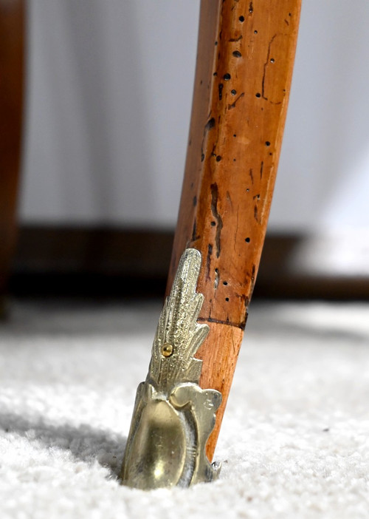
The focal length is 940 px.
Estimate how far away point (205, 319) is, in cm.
37.9
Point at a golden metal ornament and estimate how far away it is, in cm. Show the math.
Position in the image: (174, 397)
Endpoints: (163, 486), (190, 248)
Apparent size = √((190 - 163)² + (486 - 248)²) = 240 px
Real size ≈ 9.2 cm
Distance from the camera = focal length · real size / apparent size = 940 · 9.2 / 240 = 36.0 cm
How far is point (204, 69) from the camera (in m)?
0.396
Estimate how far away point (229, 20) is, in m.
0.382
